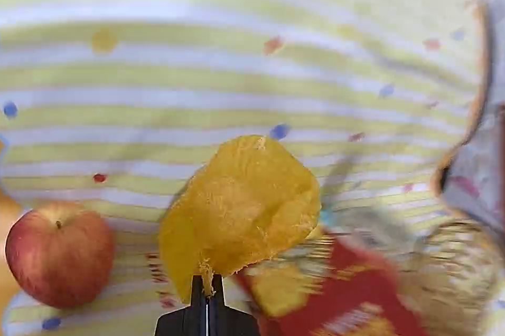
in this photo, which way does the red packet have to slide to end up at the striped cloth @ (202,68): right or left?
Answer:
left
Is the striped cloth @ (202,68) closer to the camera or farther from it than the crumpled yellow wrapper?
Answer:
farther
Horizontally in the photo, is the path from the crumpled yellow wrapper to the red apple to the right or to the left?
Answer:
left
With respect to the red apple, does the red packet appear down or up in the frame?
Answer:
down
Judging by the image, which way, down or up, should the red apple go to reach the striped cloth @ (202,68)?
Answer:
up
is the crumpled yellow wrapper down or up from the striped cloth @ (202,68) in the frame
Answer:
down
